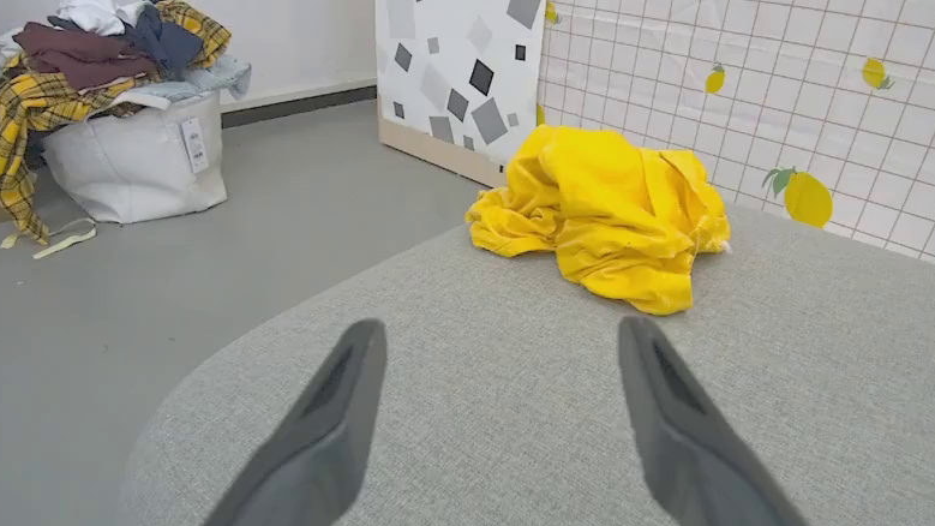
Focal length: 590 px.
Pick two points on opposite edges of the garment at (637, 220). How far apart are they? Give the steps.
Actual size: about 16.7 cm
Edge pixels: (507, 168), (716, 253)
Size in pixels = sqrt((716 - 507)^2 + (253 - 168)^2) = 226 px
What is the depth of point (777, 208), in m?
1.023
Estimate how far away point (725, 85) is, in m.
1.009
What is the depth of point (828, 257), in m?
0.454
